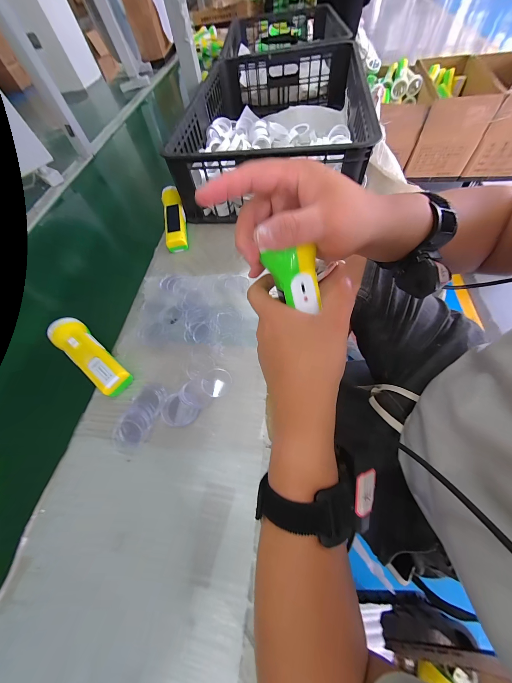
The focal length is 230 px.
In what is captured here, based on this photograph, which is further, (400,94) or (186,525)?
(400,94)

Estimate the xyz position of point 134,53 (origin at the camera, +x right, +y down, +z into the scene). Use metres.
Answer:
(-0.552, -1.309, 1.045)

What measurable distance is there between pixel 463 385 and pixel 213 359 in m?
0.329

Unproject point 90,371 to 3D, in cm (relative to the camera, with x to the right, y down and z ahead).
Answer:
(-24.0, 4.4, 33.4)

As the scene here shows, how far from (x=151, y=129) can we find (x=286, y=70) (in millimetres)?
813

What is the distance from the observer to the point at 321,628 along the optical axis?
17.4cm

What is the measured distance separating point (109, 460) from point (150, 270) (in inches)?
13.57

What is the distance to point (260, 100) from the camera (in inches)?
30.21

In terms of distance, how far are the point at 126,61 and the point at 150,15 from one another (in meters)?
0.297

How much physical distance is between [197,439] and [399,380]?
359 millimetres

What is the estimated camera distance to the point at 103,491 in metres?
0.285

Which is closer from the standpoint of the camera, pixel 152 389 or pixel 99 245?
pixel 152 389

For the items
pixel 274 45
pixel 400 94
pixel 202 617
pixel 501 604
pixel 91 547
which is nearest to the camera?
pixel 501 604

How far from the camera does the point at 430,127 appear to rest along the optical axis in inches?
30.70

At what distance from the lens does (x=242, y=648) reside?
0.212 m

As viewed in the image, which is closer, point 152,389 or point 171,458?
point 171,458

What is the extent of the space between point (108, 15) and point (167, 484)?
1699 millimetres

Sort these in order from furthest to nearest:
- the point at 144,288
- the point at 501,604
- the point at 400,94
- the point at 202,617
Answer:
the point at 400,94
the point at 144,288
the point at 202,617
the point at 501,604

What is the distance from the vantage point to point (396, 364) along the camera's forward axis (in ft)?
1.390

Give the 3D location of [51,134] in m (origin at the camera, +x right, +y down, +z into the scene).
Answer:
(-0.656, -0.665, 0.737)

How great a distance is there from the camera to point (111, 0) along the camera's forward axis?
0.912m

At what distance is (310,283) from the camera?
188 millimetres

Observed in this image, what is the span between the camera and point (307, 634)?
169 mm
